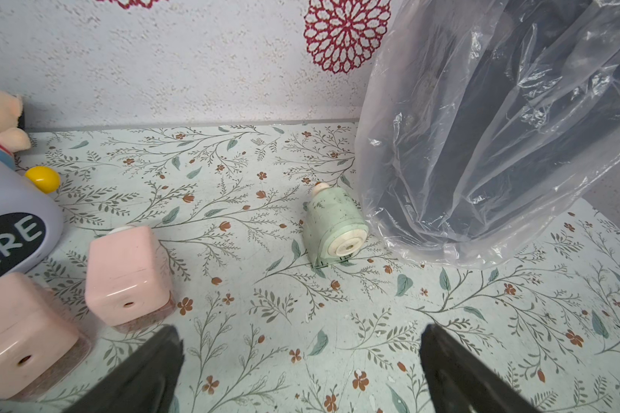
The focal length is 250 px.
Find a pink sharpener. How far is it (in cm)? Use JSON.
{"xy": [128, 293], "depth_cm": 21.2}
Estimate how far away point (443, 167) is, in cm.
25.9
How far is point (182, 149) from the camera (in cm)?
43.4
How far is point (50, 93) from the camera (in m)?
0.43
